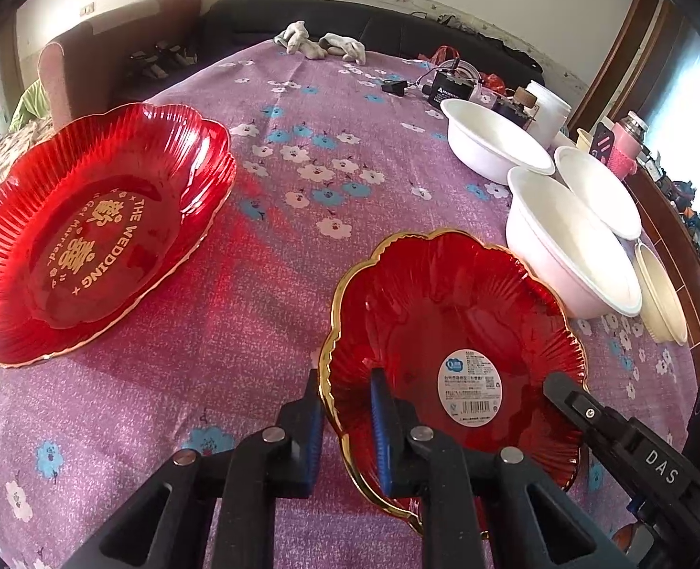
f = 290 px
I need the actual distance from the point @ (272, 284) to the smaller red gold-rimmed plate @ (448, 337), not the on-screen one. Answer: 4.0 in
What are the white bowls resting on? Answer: They are resting on the table covered with a purple cloth.
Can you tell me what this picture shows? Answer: Black gripper jaws hold the rim of a shiny red dish over a cloth-covered table, with another red dish, several pale bowls and assorted clutter around it.
the depth at the point @ (272, 284)? Answer: 6.0 in
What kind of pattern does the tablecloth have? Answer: It has a pattern of white and blue flowers.
